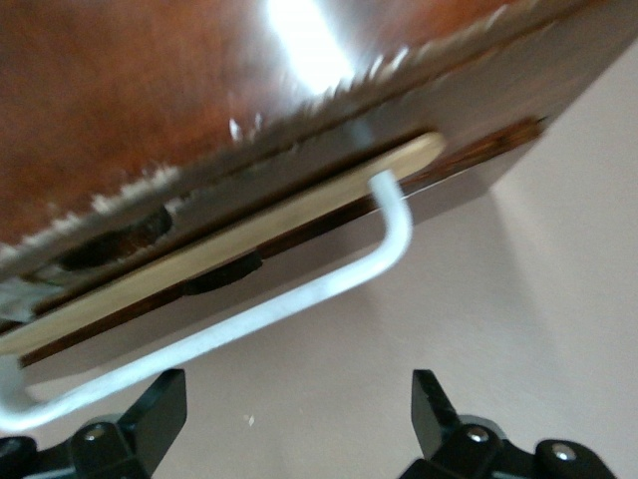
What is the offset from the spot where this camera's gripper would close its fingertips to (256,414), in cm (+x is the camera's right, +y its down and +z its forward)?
(-3.9, 6.6, 12.5)

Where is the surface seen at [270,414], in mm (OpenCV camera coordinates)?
(-39, 128, 288)

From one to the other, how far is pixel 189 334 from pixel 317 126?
0.257 meters

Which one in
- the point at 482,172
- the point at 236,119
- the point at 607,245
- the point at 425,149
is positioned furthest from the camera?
the point at 607,245

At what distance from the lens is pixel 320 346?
29.0 centimetres

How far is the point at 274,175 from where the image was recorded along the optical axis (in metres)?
0.101

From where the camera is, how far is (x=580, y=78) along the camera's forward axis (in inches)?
4.91

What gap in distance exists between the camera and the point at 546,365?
26.9 centimetres

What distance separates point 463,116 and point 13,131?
0.122m

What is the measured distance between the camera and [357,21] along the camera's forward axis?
8.6cm

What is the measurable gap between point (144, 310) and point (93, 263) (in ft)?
0.437

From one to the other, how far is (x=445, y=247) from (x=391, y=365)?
0.096 meters

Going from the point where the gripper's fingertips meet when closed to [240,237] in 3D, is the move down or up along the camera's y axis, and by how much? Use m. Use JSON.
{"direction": "up", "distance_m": 0.064}

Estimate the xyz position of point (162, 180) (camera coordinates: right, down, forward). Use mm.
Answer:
(-36, -15, 88)

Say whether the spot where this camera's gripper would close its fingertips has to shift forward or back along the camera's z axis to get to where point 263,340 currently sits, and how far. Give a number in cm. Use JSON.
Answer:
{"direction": "forward", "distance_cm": 13.1}

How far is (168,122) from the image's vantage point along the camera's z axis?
90 millimetres

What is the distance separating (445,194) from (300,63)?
0.227m

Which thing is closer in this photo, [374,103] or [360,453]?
[374,103]

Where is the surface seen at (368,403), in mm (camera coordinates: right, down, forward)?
(34, 116, 280)

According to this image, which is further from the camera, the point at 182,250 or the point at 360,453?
the point at 360,453

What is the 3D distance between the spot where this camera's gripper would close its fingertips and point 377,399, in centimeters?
13.6

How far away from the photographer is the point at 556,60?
103 millimetres

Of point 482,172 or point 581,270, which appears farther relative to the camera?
point 581,270

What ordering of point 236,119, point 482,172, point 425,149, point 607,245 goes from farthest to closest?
1. point 607,245
2. point 482,172
3. point 425,149
4. point 236,119

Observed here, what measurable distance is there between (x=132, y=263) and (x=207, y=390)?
0.210m

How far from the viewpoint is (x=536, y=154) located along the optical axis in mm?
286

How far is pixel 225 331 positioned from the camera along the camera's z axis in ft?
0.445
